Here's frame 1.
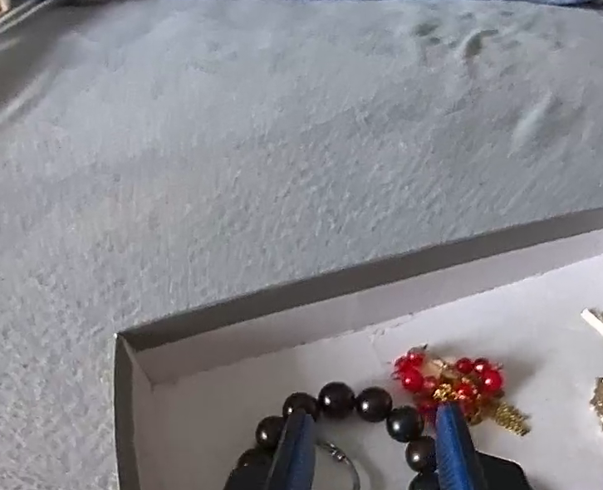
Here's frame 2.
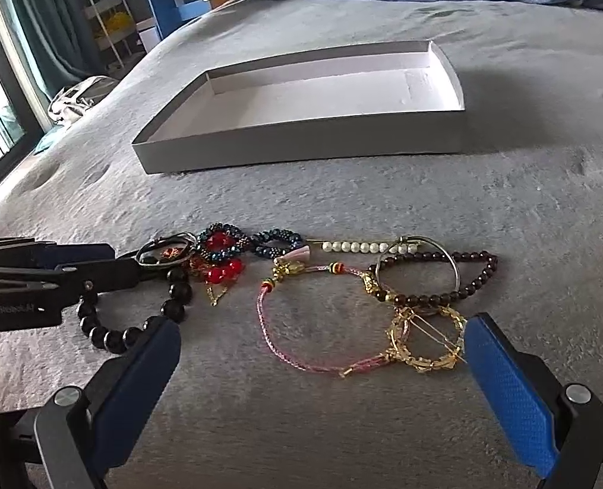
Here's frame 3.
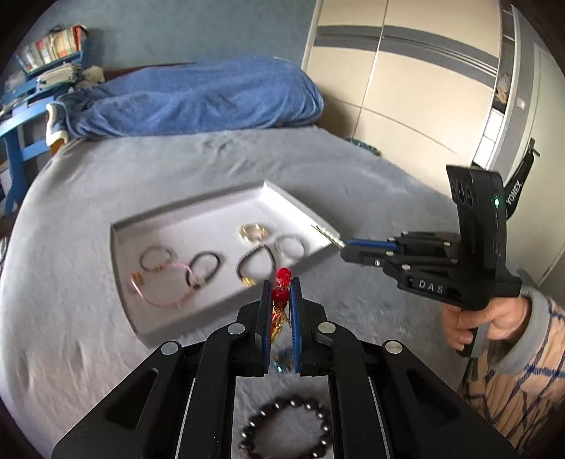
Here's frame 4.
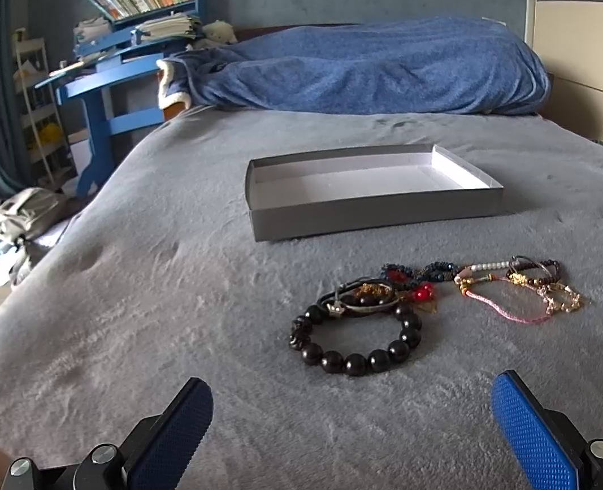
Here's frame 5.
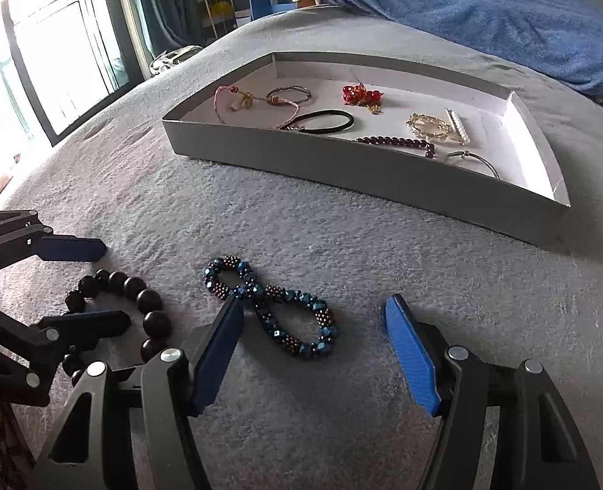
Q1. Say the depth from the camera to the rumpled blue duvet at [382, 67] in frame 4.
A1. 1070 mm

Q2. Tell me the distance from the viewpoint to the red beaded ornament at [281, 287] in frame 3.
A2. 110 mm

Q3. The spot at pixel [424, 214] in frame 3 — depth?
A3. 512 mm

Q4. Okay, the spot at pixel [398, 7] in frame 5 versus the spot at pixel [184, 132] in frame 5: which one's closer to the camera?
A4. the spot at pixel [184, 132] in frame 5

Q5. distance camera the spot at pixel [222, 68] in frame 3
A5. 920 mm

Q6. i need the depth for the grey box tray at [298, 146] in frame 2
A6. 281 mm

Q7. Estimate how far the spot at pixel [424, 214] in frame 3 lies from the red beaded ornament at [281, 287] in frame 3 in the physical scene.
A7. 569 mm

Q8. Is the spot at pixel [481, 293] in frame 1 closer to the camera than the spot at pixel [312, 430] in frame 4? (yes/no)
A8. no

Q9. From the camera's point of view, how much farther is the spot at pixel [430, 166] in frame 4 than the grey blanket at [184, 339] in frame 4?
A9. 276 mm

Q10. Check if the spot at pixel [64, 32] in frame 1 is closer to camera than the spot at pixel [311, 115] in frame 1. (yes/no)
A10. no

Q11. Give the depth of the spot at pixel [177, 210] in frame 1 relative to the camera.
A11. 310 mm

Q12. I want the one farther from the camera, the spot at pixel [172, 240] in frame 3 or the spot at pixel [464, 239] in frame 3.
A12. the spot at pixel [172, 240] in frame 3

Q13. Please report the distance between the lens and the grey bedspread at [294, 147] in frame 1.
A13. 358 mm

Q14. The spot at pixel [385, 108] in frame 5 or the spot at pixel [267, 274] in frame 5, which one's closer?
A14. the spot at pixel [267, 274] in frame 5

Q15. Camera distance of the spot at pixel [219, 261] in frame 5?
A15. 140 mm

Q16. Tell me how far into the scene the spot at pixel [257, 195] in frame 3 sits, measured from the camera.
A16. 414 mm

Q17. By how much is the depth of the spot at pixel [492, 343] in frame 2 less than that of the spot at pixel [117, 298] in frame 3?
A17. 110 mm

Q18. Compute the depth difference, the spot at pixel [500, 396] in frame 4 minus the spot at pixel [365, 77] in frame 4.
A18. -972 mm

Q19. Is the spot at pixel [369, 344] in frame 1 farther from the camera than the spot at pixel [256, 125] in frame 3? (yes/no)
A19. no

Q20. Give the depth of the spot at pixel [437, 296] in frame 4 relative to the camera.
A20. 262 mm

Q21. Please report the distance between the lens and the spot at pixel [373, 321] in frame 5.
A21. 115 mm

